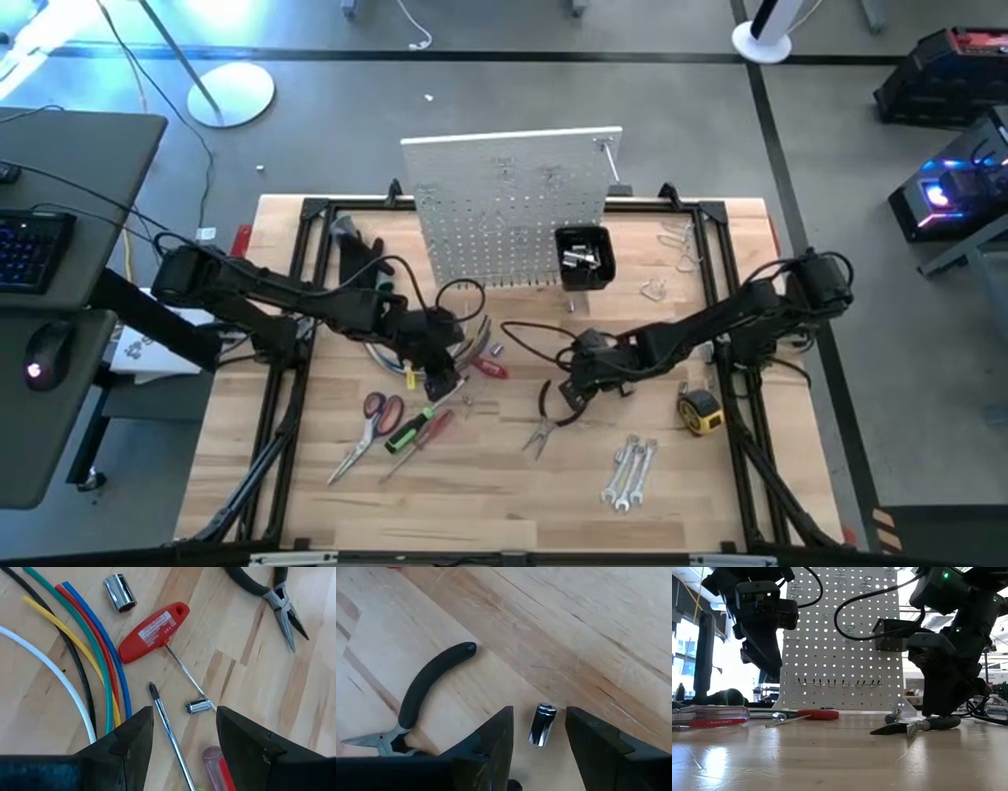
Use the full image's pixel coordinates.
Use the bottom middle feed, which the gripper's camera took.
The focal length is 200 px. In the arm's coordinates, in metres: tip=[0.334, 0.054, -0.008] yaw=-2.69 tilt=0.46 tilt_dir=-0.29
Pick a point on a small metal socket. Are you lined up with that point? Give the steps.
Small metal socket: at (542, 724)
Where the gripper would land: (542, 713)
Gap right in the picture ≈ 0.001 m
Gap up in the picture ≈ -0.006 m
Picture right, in the arm's axes = (cos(yaw), sin(yaw)) = (cos(-2.69), sin(-2.69)) = (-0.900, -0.436)
Picture up, in the arm's axes = (-sin(yaw), cos(yaw)) = (0.436, -0.900)
Move = gap right × picture right + gap up × picture up = 0.001 × (-0.900, -0.436) + (-0.006) × (0.436, -0.900) = (-0.004, 0.005) m
New position = tip + move = (0.334, 0.054) + (-0.004, 0.005) = (0.330, 0.059) m
Distance to move = √((-0.004)² + 0.005²) = 0.006 m
Lined up (within 0.02 m)? 0.006 < 0.02, so yes
